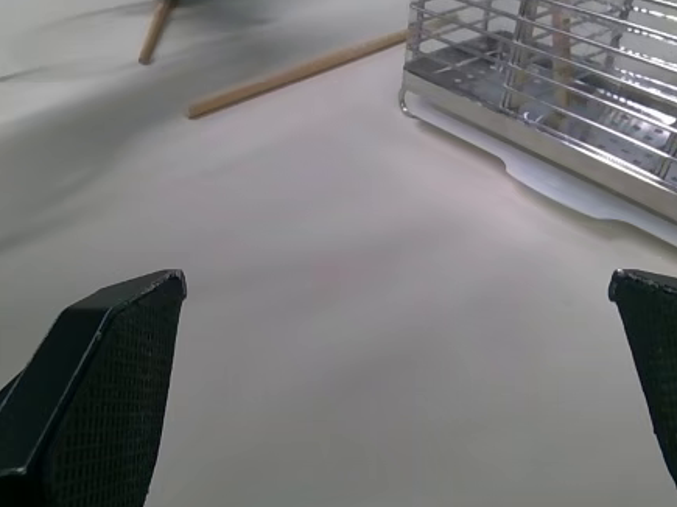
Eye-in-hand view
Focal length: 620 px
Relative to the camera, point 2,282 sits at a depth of 8.8 inches.
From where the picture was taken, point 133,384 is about 3.0 inches away.
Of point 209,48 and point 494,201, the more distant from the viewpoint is point 209,48.
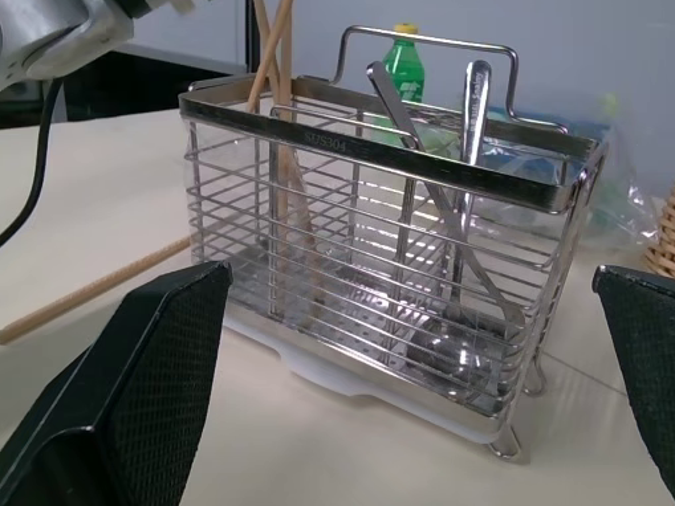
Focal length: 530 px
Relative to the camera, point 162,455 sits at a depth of 2.7 inches.
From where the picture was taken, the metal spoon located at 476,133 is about 10.4 inches away.
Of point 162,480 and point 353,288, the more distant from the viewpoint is point 353,288.
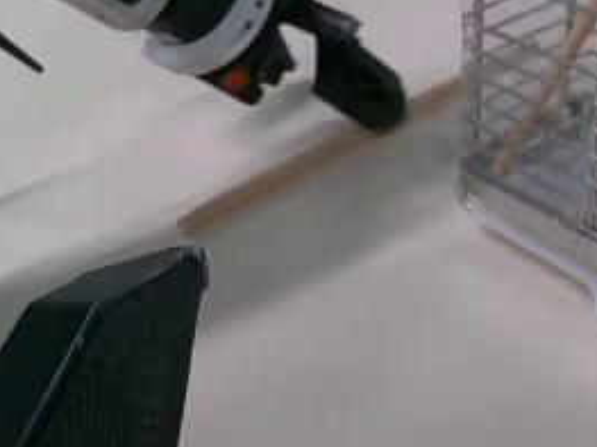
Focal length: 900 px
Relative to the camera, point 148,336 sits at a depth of 3.3 inches.
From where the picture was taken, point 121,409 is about 3.0 inches away.
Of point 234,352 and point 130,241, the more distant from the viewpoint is point 130,241.
